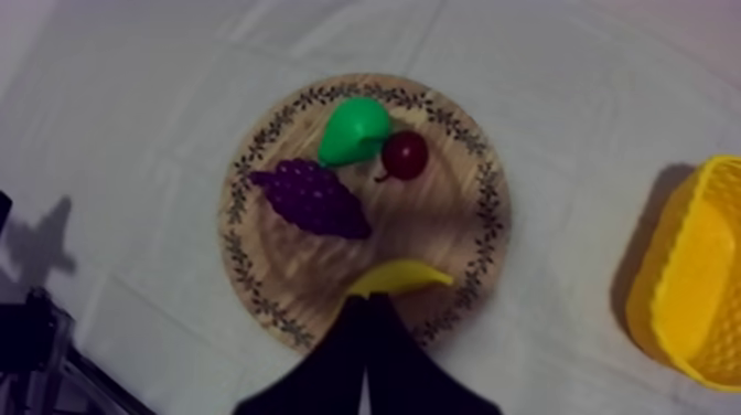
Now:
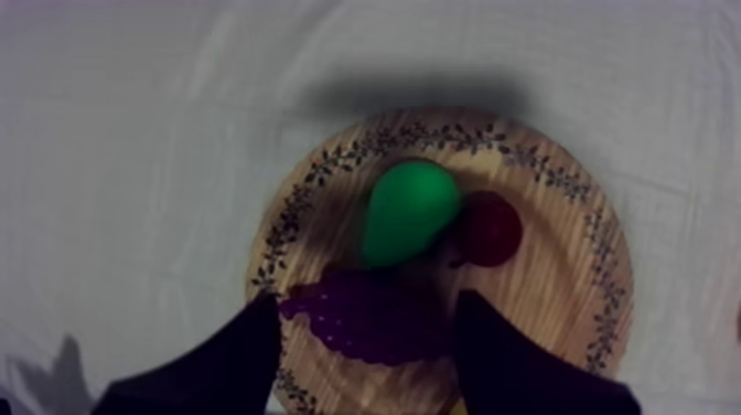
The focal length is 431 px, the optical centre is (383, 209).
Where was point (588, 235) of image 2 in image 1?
[479, 179]
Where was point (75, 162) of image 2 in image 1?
[126, 66]
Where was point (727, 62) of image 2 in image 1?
[621, 92]
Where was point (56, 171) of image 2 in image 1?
[108, 70]
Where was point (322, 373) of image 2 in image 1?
[262, 244]
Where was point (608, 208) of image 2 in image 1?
[497, 162]
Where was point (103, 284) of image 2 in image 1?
[115, 156]
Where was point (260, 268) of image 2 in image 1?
[244, 156]
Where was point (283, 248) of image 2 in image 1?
[264, 146]
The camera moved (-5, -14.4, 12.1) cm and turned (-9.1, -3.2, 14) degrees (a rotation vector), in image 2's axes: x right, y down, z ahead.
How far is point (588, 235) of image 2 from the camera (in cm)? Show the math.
In image 1: (479, 179)
Lens distortion: too large to triangulate
Depth by eye: about 29.5 cm
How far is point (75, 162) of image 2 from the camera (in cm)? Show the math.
In image 1: (126, 66)
Lens distortion: too large to triangulate
Depth by eye: about 39.0 cm
